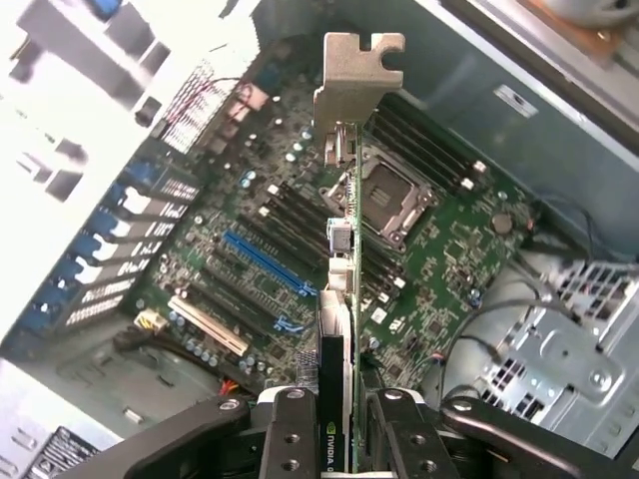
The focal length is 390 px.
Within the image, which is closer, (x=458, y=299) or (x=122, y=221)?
(x=122, y=221)

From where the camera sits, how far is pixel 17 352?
247 millimetres

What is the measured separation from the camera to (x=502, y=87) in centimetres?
27.2

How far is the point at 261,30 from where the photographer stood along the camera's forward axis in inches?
12.15

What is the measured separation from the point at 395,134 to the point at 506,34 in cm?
15.3

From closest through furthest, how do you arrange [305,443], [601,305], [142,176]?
[305,443], [142,176], [601,305]

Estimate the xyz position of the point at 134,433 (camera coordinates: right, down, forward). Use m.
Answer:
(-0.119, 0.122, 0.251)

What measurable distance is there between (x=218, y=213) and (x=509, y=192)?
28.9cm

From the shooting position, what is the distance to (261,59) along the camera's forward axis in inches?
13.98

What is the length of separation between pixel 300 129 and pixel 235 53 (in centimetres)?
10.1

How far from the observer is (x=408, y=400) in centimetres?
10.3

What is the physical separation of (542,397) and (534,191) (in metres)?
0.189

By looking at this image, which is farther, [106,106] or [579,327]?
[106,106]

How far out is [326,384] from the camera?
12.5 centimetres

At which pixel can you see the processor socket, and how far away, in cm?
(390, 200), 38.3 cm

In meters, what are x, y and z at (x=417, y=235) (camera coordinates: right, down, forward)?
(0.098, -0.009, 0.387)

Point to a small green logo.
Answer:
(330, 428)

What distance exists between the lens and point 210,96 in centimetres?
31.1

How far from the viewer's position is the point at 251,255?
0.375 m
